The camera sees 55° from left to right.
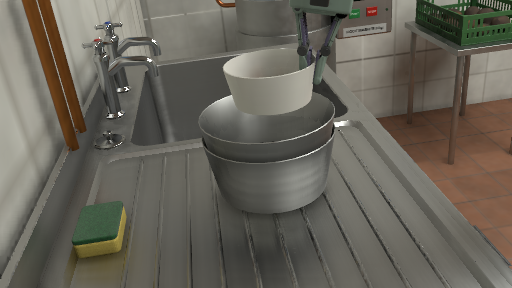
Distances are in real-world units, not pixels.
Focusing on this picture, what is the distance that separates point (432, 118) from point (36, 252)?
2760mm

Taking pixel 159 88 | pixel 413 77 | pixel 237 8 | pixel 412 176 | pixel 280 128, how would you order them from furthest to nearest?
1. pixel 413 77
2. pixel 237 8
3. pixel 159 88
4. pixel 280 128
5. pixel 412 176

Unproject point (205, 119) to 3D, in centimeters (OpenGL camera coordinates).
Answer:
(-8.5, 4.1, -81.8)

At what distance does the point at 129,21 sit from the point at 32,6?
137.2cm

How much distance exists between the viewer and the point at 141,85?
1.366 meters

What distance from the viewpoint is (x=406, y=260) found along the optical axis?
2.116 ft

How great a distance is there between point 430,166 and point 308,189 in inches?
77.16

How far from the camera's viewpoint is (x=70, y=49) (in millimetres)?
1112

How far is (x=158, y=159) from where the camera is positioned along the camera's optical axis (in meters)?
0.970

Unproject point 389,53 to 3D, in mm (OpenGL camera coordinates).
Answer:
(803, 544, -2938)

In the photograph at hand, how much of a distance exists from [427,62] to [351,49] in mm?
501

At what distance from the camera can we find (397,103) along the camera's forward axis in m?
3.094

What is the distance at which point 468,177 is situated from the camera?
94.94 inches

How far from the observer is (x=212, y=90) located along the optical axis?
157.7 centimetres

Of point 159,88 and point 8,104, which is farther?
point 159,88

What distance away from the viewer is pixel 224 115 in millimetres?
865

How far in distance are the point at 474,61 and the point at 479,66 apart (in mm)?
53

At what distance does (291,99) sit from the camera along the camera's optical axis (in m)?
0.695

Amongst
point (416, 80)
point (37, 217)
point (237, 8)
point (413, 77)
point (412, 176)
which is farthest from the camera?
point (416, 80)

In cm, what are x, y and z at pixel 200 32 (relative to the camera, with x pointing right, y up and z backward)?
(-31.0, 62.3, -272.9)

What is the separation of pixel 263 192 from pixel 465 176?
1973mm

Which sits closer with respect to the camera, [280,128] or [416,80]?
[280,128]

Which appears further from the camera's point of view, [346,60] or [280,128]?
[346,60]
